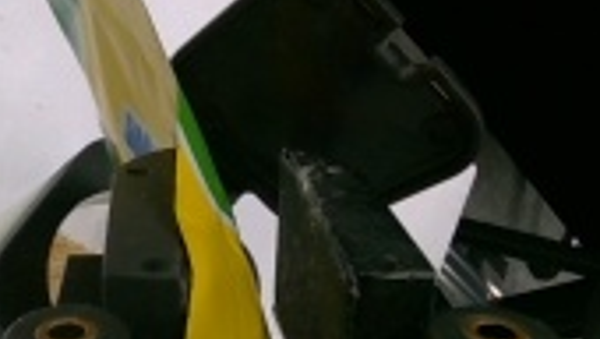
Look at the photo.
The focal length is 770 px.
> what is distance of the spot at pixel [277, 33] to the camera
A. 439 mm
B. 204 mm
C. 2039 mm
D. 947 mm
B.
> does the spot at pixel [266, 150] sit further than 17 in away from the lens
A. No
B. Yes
A.
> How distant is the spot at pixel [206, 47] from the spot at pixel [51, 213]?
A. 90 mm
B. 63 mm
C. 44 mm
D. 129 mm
B.
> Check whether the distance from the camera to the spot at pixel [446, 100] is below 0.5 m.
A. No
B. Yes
B.
